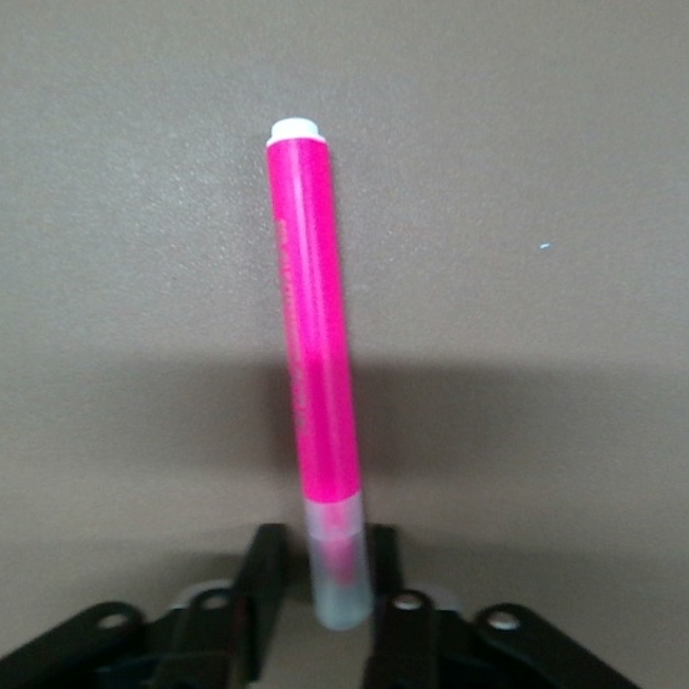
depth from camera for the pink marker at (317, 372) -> roughly 5.3 inches
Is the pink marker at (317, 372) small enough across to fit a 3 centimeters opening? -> yes
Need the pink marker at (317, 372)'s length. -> roughly 5.1 inches
